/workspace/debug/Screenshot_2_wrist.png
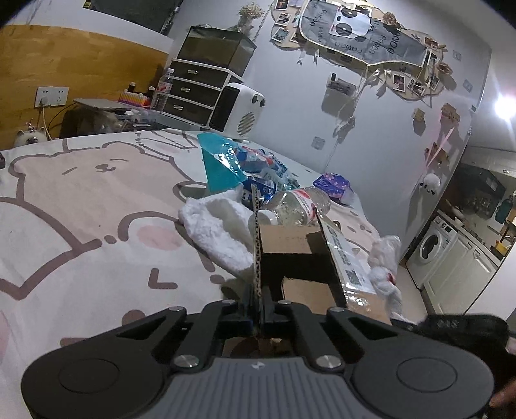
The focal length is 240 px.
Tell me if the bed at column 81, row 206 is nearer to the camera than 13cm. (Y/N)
N
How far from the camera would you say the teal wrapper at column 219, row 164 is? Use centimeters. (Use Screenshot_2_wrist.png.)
33.3
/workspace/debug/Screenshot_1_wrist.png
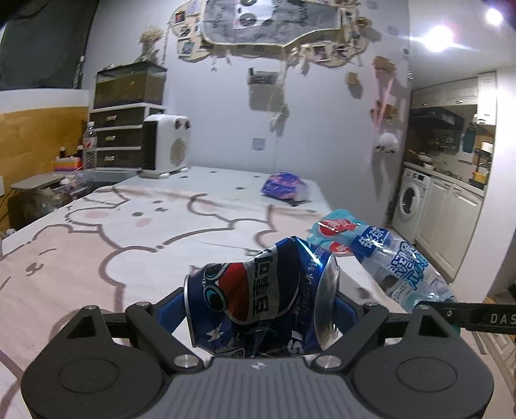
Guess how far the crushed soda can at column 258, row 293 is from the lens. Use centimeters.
12.0
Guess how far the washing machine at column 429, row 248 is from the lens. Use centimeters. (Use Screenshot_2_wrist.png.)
239.5
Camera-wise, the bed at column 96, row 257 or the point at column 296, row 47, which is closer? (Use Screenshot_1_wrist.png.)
bed at column 96, row 257
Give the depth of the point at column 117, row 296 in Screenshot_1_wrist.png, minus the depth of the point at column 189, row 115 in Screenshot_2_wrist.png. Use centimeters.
-71.1
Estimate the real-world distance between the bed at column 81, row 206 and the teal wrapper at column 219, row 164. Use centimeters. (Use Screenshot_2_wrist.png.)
19.8
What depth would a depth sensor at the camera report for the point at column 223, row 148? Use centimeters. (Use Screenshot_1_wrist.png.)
106.1
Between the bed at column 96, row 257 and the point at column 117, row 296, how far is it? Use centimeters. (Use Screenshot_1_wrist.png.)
10.8
